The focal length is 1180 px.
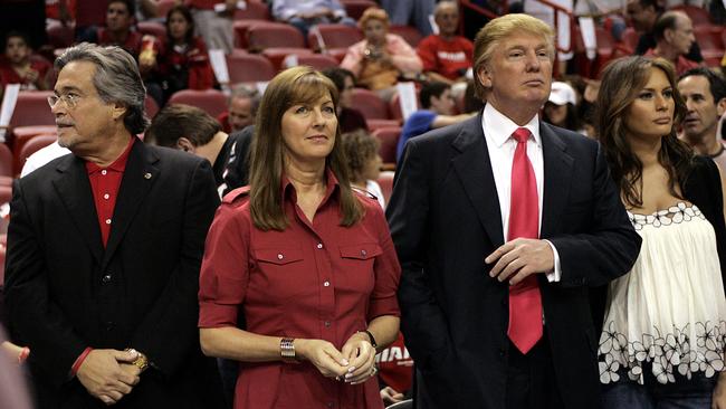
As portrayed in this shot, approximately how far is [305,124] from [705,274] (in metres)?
1.26

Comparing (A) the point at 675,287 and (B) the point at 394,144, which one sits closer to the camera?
(A) the point at 675,287

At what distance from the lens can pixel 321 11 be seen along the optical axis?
453 inches

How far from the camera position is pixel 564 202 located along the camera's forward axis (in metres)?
3.10

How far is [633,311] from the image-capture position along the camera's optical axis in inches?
130

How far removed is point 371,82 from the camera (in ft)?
31.4

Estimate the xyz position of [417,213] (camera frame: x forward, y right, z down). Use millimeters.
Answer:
(3076, 142, 25)

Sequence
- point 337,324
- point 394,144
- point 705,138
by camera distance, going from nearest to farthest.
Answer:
point 337,324, point 705,138, point 394,144

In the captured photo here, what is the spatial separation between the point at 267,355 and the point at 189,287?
1.13 feet

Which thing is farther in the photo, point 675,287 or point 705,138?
point 705,138

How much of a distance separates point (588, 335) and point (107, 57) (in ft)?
4.80

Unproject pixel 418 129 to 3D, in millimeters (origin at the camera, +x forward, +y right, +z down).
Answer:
(6543, 308, -420)

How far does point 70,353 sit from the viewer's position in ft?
9.61

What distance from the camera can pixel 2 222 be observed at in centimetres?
470

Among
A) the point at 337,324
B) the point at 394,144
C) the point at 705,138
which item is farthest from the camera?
the point at 394,144

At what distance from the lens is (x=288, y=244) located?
9.43 feet

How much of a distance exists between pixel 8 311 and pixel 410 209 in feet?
3.53

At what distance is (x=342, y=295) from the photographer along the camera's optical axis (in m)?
2.91

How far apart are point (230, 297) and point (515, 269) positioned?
710 mm

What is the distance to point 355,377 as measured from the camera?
278 centimetres

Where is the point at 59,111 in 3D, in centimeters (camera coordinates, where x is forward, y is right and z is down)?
(304, -78, -24)

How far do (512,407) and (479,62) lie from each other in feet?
3.05
